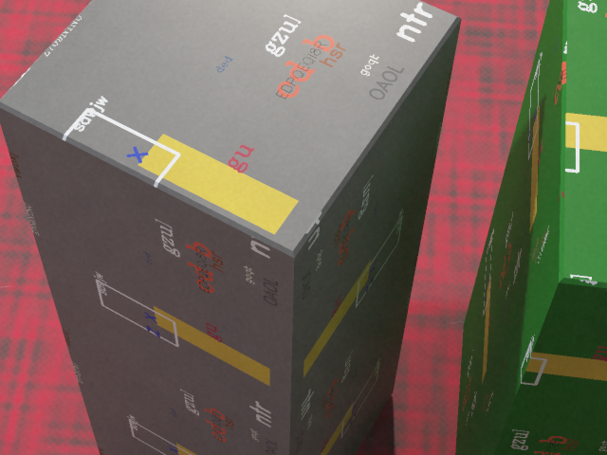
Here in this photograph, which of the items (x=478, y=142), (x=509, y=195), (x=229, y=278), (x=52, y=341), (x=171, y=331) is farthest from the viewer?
(x=478, y=142)

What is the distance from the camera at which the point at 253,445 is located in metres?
0.33

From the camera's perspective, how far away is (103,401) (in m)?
0.36

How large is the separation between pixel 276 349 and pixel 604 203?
0.08 meters

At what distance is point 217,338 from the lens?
0.28 metres

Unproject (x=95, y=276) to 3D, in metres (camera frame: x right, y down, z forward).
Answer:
(-0.049, 0.012, 0.295)

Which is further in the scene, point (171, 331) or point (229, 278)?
point (171, 331)

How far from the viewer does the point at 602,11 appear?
0.28 meters

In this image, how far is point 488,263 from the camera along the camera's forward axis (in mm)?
378

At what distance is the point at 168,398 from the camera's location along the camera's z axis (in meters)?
0.33

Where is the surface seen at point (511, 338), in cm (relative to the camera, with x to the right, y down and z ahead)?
(5.0, 2.7, 30.1)

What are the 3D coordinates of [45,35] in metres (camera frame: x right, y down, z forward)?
(-0.106, -0.079, 0.513)

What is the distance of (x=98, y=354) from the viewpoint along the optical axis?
0.34m

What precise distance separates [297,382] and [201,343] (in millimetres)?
24

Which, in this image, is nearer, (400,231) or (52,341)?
(400,231)

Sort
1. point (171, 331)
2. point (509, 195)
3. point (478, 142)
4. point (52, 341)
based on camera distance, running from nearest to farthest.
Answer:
point (171, 331) < point (509, 195) < point (52, 341) < point (478, 142)

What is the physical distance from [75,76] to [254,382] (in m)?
0.08

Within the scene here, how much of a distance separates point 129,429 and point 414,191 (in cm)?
12.3

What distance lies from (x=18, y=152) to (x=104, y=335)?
0.07 meters

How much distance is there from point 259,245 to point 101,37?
0.06 m

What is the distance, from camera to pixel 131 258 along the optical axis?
10.88 inches

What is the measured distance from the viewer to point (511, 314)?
30.7 cm
